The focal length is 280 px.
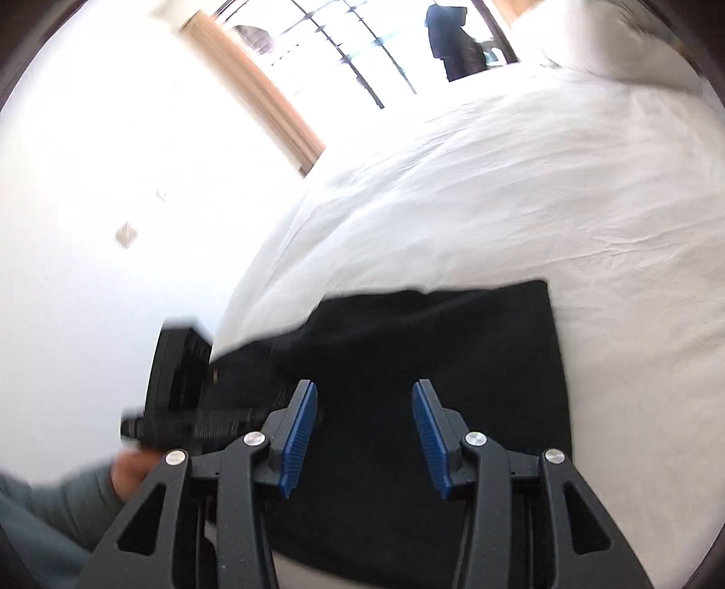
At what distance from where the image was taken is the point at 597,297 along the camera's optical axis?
0.17 m

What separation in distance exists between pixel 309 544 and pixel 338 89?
3.37m

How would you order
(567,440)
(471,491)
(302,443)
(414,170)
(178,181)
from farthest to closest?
1. (178,181)
2. (414,170)
3. (567,440)
4. (302,443)
5. (471,491)

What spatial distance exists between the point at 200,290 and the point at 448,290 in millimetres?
1330

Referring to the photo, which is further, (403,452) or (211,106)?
(211,106)

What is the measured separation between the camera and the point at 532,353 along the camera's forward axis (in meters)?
0.18

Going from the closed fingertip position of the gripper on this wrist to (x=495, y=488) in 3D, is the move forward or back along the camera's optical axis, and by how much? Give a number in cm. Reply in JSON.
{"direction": "back", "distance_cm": 7.4}

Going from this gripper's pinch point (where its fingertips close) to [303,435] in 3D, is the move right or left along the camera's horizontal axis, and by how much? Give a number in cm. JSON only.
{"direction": "left", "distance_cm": 2.2}

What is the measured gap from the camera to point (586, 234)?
20.5 cm

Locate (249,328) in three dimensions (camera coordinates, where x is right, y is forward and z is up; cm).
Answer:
(-18.7, 43.4, -2.3)

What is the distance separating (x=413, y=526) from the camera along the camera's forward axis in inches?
5.83

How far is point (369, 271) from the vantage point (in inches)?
13.72

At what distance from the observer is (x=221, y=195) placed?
4.840 feet

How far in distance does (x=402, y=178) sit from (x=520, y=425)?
46.7cm

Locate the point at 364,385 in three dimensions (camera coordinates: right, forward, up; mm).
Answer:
(2, 238, -62)

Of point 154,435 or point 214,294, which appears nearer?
point 154,435

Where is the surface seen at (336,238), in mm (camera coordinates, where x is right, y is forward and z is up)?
(-44, 457, 127)

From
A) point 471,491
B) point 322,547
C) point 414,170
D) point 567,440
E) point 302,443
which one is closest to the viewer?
point 471,491

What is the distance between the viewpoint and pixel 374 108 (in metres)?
2.23

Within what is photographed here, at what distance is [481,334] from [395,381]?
8.1 centimetres

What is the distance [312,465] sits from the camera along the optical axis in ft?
0.72

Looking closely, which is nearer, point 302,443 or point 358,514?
point 302,443

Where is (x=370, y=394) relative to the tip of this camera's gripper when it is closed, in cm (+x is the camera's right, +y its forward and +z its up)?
(0.5, 10.3, -3.2)

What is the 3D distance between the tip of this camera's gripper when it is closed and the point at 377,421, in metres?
0.10

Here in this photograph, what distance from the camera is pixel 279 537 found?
18.5 cm

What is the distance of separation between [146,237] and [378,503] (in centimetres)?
141.3

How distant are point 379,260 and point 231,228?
4.870 feet
